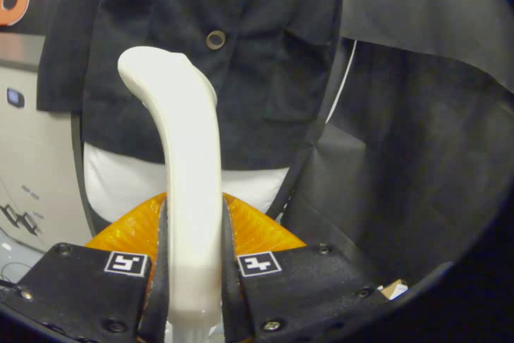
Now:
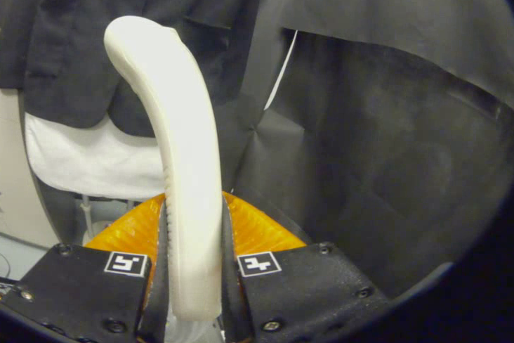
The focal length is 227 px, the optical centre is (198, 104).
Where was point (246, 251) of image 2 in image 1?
on the gripper
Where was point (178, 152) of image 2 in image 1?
moved
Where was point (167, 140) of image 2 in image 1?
moved
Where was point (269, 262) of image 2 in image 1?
on the gripper
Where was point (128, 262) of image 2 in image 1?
on the gripper
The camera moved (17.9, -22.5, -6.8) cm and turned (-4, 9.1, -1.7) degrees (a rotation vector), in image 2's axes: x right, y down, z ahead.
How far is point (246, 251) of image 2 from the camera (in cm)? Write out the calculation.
Match in image 1: it moves with the camera, so can't triangulate
Depth by eye ≈ 7.2 cm
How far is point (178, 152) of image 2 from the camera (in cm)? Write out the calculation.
Match in image 1: it moved, so can't triangulate
Depth by eye ≈ 11.4 cm
